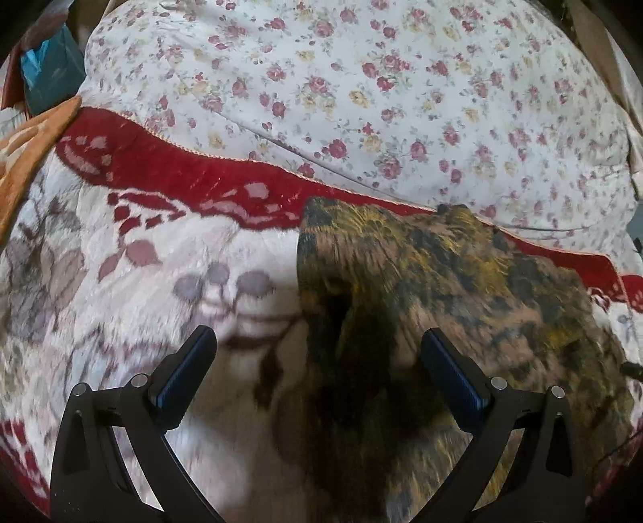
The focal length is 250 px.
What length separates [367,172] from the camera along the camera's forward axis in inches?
12.33

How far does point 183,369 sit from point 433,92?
0.397 m

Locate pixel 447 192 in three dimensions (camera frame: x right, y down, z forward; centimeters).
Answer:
(18.9, -10.3, 31.6)

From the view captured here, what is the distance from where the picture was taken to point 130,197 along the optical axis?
23.1 centimetres

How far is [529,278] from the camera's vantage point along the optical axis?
0.655 ft

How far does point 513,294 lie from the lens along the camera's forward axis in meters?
0.171

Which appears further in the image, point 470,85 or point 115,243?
point 470,85

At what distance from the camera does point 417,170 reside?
30.5 cm

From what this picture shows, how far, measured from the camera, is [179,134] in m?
0.292

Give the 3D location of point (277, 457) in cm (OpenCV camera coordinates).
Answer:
(-2.1, 10.1, 9.8)

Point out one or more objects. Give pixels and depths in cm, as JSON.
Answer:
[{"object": "floral quilt", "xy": [362, 89], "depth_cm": 26.9}, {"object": "plush red-and-white blanket", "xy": [169, 250], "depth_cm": 19.1}, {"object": "brown patterned garment", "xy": [442, 290], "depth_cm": 16.5}]

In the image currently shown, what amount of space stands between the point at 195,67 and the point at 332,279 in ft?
1.240

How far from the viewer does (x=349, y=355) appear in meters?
0.117

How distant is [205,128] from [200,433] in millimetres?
358

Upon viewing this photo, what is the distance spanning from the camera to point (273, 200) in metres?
0.266

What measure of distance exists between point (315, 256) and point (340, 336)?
58mm

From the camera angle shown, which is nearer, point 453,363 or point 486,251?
point 453,363

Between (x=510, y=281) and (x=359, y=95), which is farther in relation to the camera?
(x=359, y=95)
